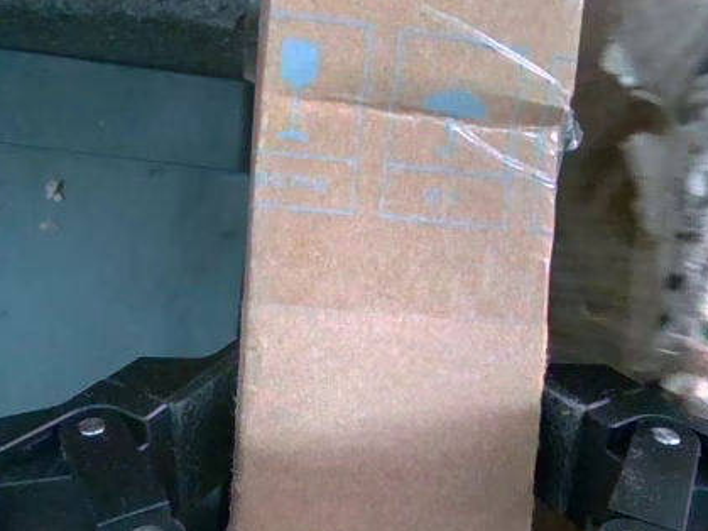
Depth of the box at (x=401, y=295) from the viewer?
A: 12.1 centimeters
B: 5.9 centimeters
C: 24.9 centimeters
A
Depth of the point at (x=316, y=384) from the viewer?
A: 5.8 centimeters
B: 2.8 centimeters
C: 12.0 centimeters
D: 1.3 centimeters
C
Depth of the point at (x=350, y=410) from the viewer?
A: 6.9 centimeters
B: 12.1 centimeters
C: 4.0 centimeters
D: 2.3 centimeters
B
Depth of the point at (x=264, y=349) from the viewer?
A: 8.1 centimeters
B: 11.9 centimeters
B
